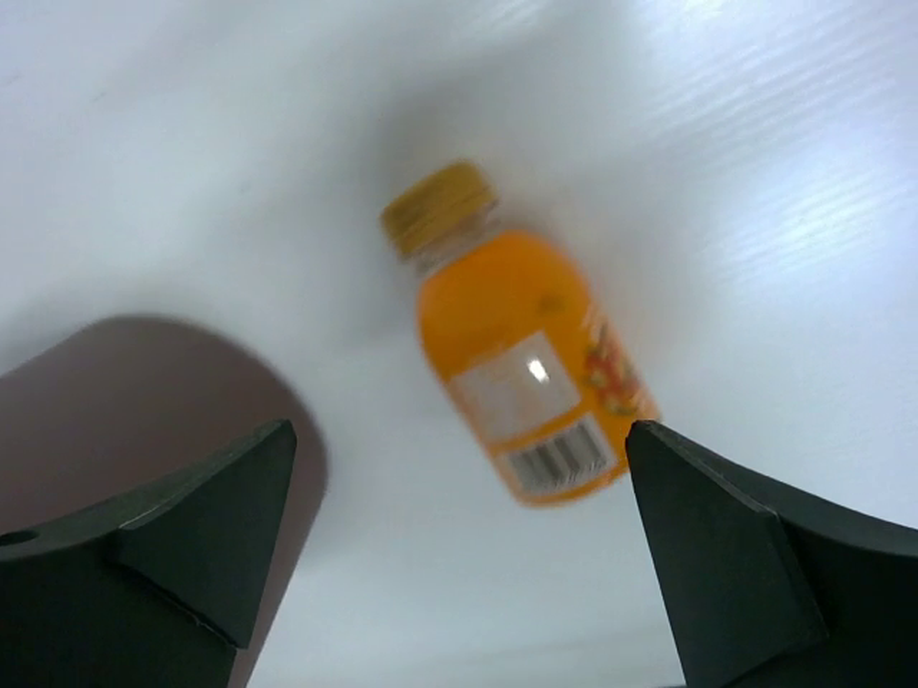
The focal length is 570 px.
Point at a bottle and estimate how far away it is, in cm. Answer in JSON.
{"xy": [524, 351], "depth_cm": 17.4}
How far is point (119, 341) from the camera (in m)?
0.260
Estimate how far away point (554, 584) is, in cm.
32.3
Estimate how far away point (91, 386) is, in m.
0.229
